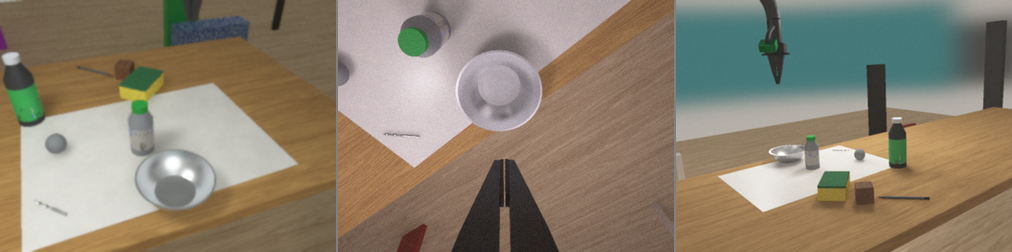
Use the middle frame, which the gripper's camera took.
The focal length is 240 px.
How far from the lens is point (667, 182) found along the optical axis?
155.6cm

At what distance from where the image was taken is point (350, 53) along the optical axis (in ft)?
1.198

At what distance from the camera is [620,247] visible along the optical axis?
74.83 inches

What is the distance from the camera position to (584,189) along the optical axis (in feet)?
5.149

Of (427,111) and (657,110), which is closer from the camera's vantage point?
(427,111)

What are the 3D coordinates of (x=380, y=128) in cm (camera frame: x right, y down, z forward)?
(-22.8, 0.4, 43.1)

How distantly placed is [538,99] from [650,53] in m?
1.045

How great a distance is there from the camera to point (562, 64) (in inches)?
15.01

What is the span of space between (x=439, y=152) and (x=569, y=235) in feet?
5.505

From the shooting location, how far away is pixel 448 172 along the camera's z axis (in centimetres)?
146.7

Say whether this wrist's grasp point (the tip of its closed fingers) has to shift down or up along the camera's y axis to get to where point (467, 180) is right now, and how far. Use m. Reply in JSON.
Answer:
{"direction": "down", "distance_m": 0.322}

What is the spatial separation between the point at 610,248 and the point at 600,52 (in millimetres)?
2012

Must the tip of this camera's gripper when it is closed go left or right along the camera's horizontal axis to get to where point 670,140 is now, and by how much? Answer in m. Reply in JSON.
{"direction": "right", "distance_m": 0.966}

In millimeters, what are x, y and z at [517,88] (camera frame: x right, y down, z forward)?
(19, -62, 396)

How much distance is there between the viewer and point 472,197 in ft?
5.180

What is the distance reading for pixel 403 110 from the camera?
1.361ft

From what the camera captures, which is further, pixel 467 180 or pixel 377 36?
pixel 467 180

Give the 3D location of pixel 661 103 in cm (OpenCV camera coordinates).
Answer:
(83.4, -12.1, 126.9)

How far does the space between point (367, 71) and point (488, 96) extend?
196mm

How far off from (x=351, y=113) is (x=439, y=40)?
0.242 metres

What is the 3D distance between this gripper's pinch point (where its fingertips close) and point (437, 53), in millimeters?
291

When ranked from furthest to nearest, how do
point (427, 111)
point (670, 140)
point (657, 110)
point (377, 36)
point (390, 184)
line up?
point (670, 140), point (657, 110), point (390, 184), point (427, 111), point (377, 36)

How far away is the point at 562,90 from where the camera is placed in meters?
1.217

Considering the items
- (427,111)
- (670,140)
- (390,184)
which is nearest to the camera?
(427,111)

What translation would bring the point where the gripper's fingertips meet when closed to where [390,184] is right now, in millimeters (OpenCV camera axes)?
(-242, 102, 367)

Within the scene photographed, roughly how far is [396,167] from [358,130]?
0.328ft
